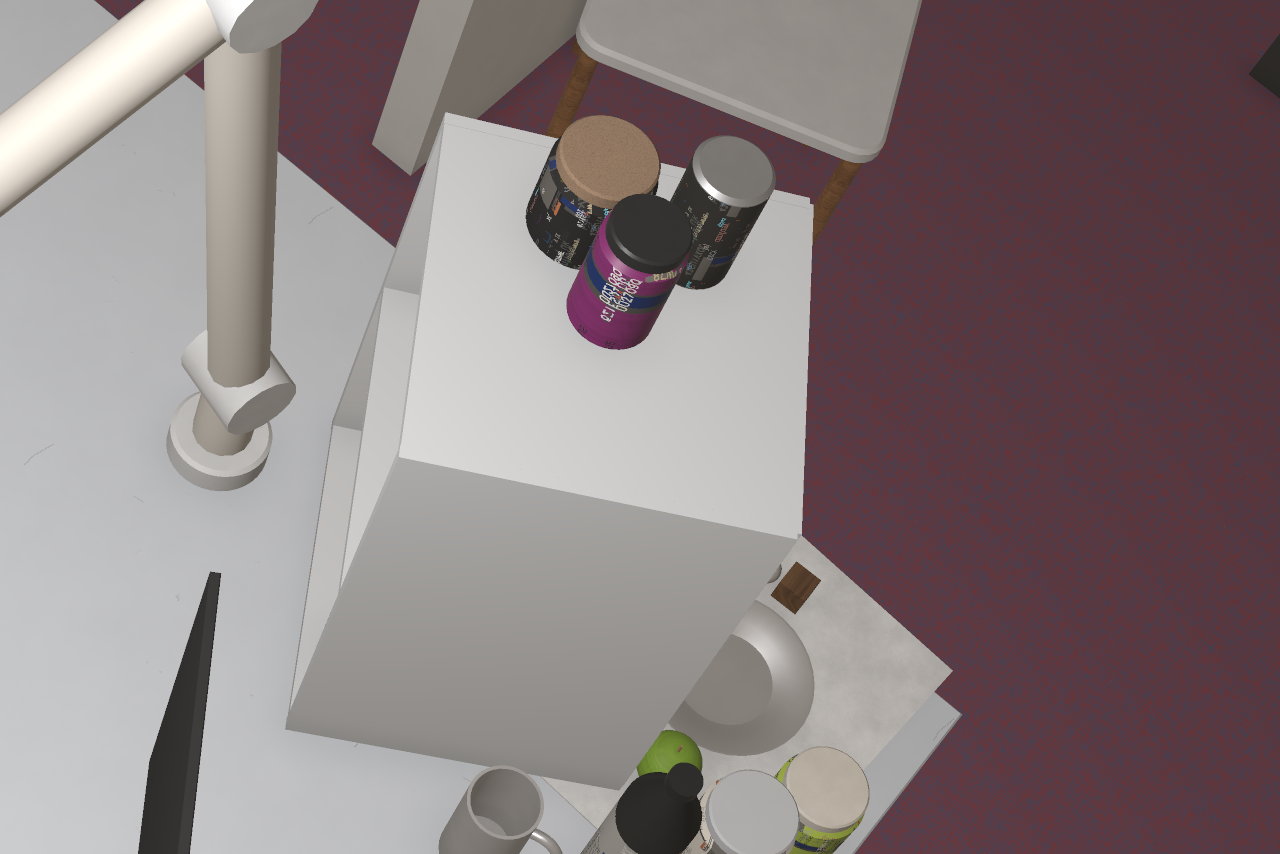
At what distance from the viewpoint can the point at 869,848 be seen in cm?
346.0

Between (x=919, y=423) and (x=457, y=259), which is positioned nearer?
(x=457, y=259)

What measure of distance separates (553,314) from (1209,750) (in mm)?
1989

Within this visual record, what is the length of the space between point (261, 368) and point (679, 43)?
4.438 ft

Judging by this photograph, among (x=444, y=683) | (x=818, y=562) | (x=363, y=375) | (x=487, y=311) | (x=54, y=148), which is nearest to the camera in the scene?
(x=54, y=148)

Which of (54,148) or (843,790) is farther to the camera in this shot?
(843,790)

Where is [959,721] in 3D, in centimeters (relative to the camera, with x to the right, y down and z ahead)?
(44.2, 40.8, 360.1)

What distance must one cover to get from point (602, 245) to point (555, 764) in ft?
1.941

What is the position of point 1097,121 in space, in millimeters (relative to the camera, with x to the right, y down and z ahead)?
(750, -501, 4263)

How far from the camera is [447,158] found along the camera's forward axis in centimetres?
204.2

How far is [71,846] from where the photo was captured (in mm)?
2182

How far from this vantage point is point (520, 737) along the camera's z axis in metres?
2.271

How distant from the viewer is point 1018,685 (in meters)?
3.659

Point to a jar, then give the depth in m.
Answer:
[746, 816], 2.240 m

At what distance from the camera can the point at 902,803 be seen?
3.509 metres

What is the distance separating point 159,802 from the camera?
6.384 ft

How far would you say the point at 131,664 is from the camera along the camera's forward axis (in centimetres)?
228.1

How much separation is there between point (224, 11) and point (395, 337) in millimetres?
545
